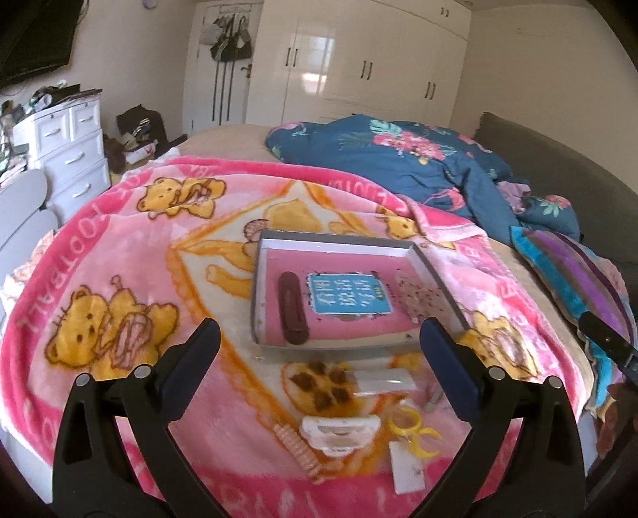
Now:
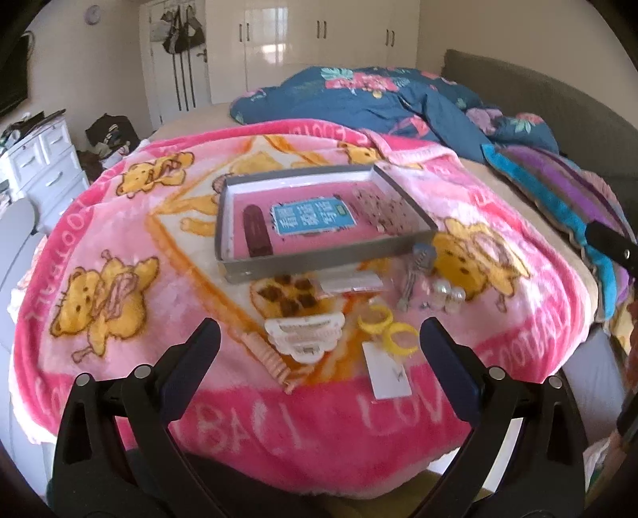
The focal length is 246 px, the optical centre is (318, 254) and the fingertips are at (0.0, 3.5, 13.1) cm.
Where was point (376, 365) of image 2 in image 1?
[399, 463]
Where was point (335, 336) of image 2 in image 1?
[368, 437]
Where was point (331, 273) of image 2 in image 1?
[365, 366]
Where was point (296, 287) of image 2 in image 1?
[330, 379]
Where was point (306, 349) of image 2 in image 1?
[340, 449]
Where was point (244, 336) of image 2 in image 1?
[276, 427]
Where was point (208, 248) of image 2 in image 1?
[237, 312]
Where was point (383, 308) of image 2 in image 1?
[413, 411]
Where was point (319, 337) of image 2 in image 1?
[354, 439]
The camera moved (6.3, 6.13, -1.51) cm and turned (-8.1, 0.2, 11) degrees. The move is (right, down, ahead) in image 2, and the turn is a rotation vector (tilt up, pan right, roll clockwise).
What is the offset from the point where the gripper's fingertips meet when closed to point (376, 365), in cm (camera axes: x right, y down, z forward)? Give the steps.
Match in image 1: (399, 463)
Lens distortion: too large to triangulate
Depth ≈ 21.1 cm
Right of the camera ≈ 5.4 cm
Down from the camera ≈ 10.5 cm
From the fingertips = (right, down, depth) - fingertips = (5.4, 10.5, 21.1) - (0.0, 3.5, 13.1) = (5.4, 7.0, 8.0) cm
Between the fingers? no
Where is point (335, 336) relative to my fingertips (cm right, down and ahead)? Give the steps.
Match in image 1: (368, 437)
Lens distortion: too large to triangulate
Depth ≈ 22.1 cm
Right of the camera ≈ 1.6 cm
Down from the camera ≈ 7.7 cm
From the fingertips = (right, down, depth) - fingertips = (1.6, 7.7, 22.1) - (0.0, 3.5, 13.1) = (1.6, 4.2, 9.0) cm
Between the fingers? no
